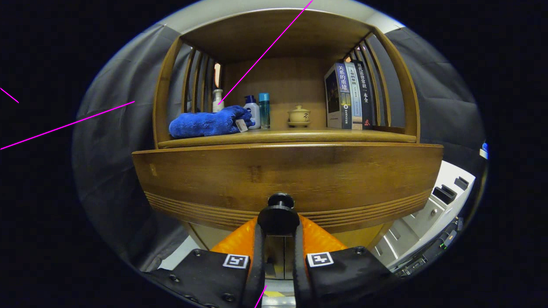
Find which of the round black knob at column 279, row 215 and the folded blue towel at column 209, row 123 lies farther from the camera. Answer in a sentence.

The farther one is the folded blue towel.

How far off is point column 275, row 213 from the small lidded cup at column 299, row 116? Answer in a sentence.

The distance is about 41.8 centimetres.

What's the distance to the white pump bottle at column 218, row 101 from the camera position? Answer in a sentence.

It's about 47.9 centimetres away.

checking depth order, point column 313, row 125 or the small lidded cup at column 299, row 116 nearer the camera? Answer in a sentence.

The small lidded cup at column 299, row 116 sits closer.

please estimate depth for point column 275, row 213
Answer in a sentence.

I'd say 11.4 centimetres.

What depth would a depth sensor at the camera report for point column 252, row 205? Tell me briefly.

Depth: 16.5 centimetres.

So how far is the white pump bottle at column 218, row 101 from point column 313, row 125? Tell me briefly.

roughly 38.9 centimetres

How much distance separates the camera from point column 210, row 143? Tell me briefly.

Estimated at 23.4 centimetres.

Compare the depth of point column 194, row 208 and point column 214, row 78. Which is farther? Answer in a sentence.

Point column 214, row 78 is more distant.

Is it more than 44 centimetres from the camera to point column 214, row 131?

no

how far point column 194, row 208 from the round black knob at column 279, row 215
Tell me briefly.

About 14.9 centimetres, straight-line.

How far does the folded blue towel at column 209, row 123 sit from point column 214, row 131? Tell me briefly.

About 2.2 centimetres apart.

